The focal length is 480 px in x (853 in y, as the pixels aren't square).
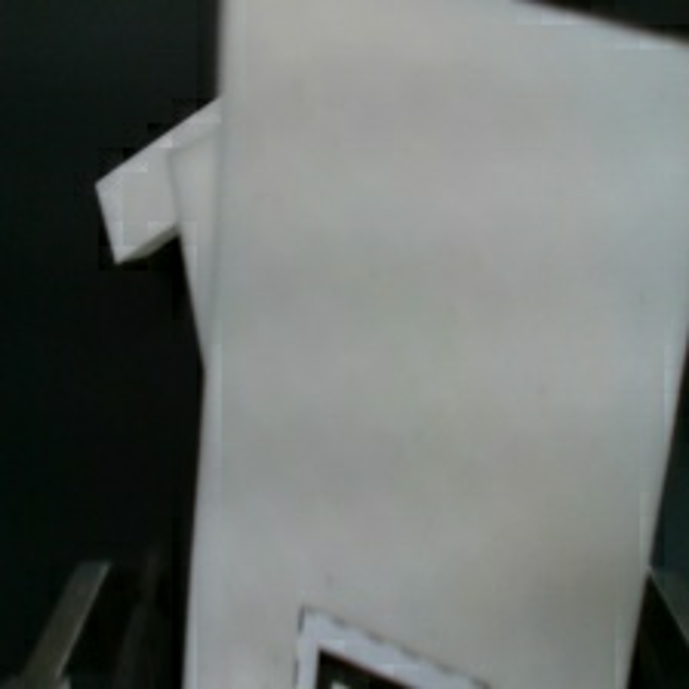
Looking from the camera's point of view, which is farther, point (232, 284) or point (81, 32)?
point (81, 32)

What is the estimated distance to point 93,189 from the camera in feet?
0.756

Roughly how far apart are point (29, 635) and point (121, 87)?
0.166m

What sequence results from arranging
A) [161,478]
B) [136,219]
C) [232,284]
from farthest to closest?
1. [161,478]
2. [136,219]
3. [232,284]

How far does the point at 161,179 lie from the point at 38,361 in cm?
9.7

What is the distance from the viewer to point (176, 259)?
0.761 ft

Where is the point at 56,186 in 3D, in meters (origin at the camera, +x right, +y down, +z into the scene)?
(-0.138, -0.041, 0.231)

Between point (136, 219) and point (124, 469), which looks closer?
point (136, 219)

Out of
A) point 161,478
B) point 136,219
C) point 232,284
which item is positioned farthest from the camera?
point 161,478

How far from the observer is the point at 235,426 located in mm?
81

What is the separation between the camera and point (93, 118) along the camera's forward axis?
227 millimetres

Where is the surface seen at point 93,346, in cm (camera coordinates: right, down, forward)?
(-12.4, 0.2, 23.8)

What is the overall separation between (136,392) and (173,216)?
6.6 cm

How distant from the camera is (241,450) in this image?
0.268 ft

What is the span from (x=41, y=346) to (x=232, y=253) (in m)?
0.207

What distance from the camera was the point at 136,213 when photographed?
20.0cm

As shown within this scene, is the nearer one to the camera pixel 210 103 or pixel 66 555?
pixel 210 103

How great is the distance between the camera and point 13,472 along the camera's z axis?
0.245 m

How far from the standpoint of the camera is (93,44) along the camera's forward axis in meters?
0.224

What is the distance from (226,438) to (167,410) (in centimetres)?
17.2

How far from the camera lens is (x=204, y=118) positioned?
0.652ft

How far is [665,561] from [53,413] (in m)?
0.301

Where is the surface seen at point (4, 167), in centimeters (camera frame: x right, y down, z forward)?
(-16.4, -4.6, 23.1)
